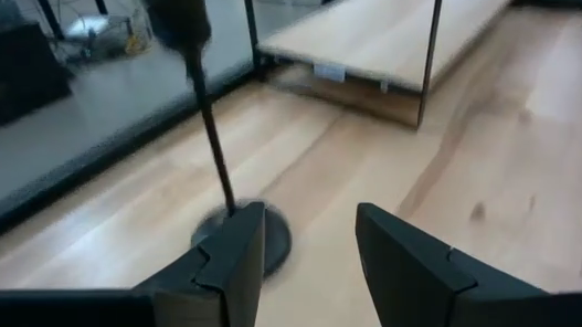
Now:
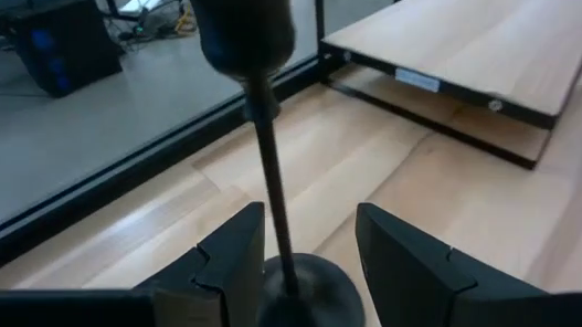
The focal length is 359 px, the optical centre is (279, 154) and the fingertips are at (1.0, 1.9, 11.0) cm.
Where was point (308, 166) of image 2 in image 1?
[247, 145]
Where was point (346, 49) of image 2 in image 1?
[274, 51]
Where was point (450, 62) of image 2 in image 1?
[354, 54]
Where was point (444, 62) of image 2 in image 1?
[350, 55]
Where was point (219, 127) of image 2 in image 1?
[175, 119]
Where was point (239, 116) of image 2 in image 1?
[189, 110]
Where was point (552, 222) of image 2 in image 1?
[422, 169]
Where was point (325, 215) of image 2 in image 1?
[261, 177]
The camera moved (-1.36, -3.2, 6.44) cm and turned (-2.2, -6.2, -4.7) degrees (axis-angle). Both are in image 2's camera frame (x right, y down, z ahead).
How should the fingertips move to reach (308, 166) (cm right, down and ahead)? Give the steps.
In image 1: (247, 145)
Lens distortion: small
Without the rotation = (247, 145) rotated by (2.2, 6.2, 4.7) degrees = (287, 130)
Shift in y = 130 - 166 = -36 px
Pixels from centre = 130 - 154 = -24 px
Depth = (focal length * move down - pixels from centre * move ahead) / shift = (359 * (-3.2) - (-24) * 6.44) / (-36) = (-1148.8 - (-154.56)) / (-36) = -994.24 / (-36) = 27.6 cm
Right of the camera = (x - centre x) * depth / focal length = (308 - 279) * 27.6 / 359 = 2.2 cm
Down from the camera = (y - centre y) * depth / focal length = (166 - 154) * 27.6 / 359 = 0.9 cm
From the fingertips = (right, down, depth) - fingertips = (2.2, 0.9, 27.6) - (1.0, 1.9, 11.0) = (1.2, -1.0, 16.6) cm
Is that point where the fingertips would close? no
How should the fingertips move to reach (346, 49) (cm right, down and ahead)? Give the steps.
In image 1: (274, 51)
Lens distortion: small
Without the rotation = (274, 51) rotated by (2.2, 6.2, 4.7) degrees = (322, 37)
Shift in x = 322 - 346 = -24 px
Pixels from centre = 322 - 279 = 43 px
Depth = (focal length * move right - pixels from centre * move ahead) / shift = (359 * (-1.36) - 43 * 6.44) / (-24) = (-488.24 - 276.92) / (-24) = -765.16 / (-24) = 31.9 cm
Right of the camera = (x - centre x) * depth / focal length = (346 - 279) * 31.9 / 359 = 6.0 cm
Down from the camera = (y - centre y) * depth / focal length = (49 - 154) * 31.9 / 359 = -9.3 cm
From the fingertips = (right, down, depth) - fingertips = (6.0, -9.3, 31.9) - (1.0, 1.9, 11.0) = (5.0, -11.2, 20.9) cm
Is that point where the fingertips would close? no
